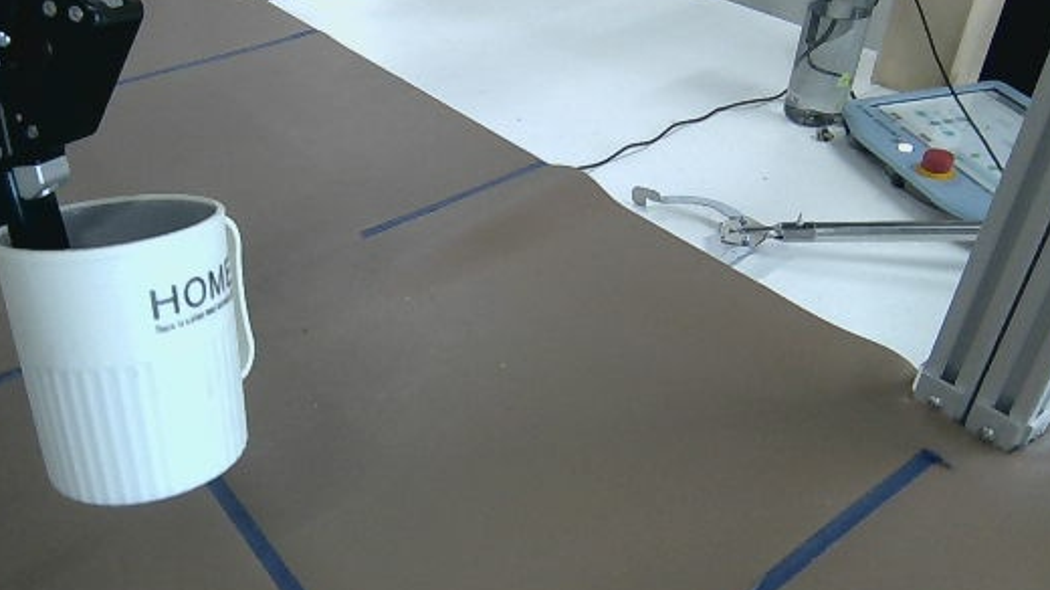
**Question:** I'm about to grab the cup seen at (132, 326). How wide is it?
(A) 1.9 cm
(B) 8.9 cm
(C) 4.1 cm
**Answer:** (B) 8.9 cm

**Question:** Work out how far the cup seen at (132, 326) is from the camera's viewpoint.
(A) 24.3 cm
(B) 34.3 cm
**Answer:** (B) 34.3 cm

